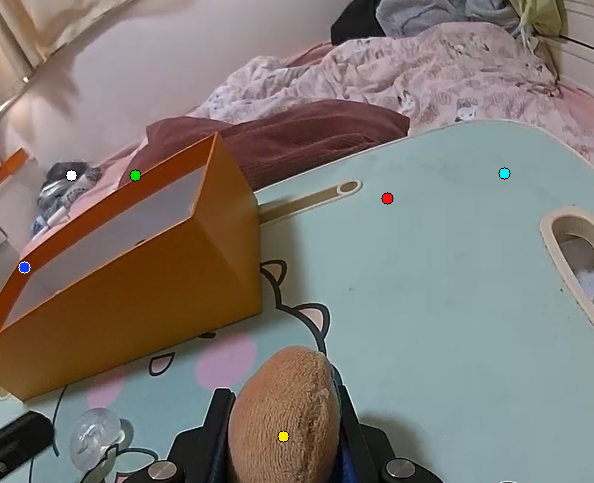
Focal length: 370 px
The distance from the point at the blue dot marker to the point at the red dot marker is 32.4 cm.
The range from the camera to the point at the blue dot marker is 28.6 cm.
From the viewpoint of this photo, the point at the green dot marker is 39.4 cm away.
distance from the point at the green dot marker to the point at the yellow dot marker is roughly 38.5 cm
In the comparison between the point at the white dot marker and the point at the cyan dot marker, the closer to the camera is the point at the cyan dot marker.
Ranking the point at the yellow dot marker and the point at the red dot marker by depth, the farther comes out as the point at the red dot marker.
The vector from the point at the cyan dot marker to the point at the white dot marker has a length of 161.1 cm.
